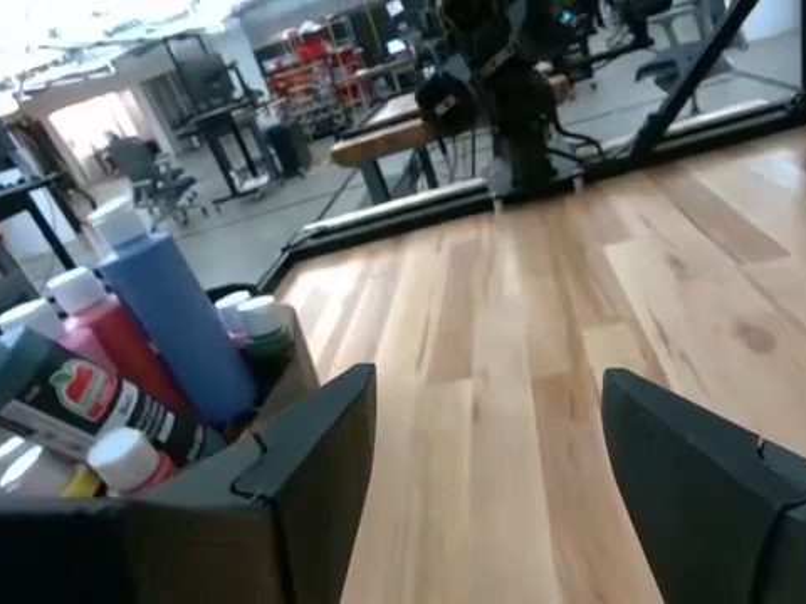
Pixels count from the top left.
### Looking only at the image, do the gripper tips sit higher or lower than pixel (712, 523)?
Higher.

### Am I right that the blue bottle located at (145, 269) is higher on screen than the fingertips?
Yes.

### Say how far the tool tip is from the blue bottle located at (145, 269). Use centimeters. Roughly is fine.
About 31 centimeters.

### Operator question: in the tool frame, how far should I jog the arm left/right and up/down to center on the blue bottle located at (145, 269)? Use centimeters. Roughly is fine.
Left 20 centimeters / down 4 centimeters.

